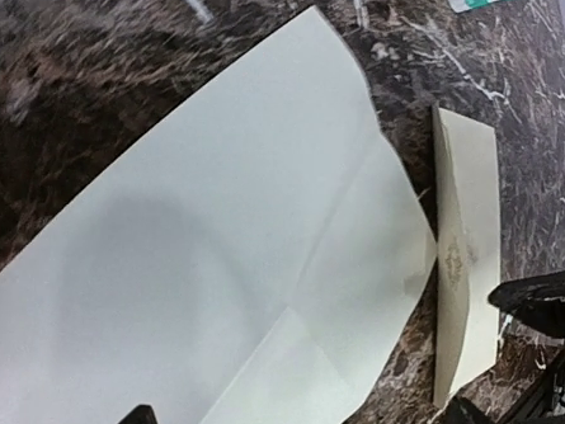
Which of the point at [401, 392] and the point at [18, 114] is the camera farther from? The point at [401, 392].
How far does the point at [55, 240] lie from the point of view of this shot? About 0.140 metres.
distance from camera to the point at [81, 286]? About 0.145 metres.
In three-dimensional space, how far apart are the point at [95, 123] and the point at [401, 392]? About 0.242 metres.
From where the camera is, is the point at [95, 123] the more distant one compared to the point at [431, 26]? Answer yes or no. No.
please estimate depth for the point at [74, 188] About 0.145 metres.
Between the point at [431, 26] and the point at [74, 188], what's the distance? About 0.281 metres.
